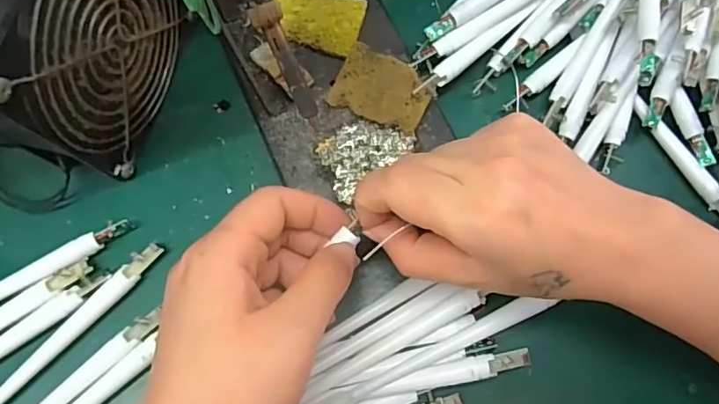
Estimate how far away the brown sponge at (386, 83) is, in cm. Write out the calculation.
Endpoints: (339, 71), (426, 110)
Real size ~ 5.6 cm
Size in pixels = sqrt((426 - 339)**2 + (110 - 71)**2) = 95 px
Focal length ~ 540 px
Depth = focal length * real size / size in pixels = 540 * 5.6 / 95 = 31.8 cm
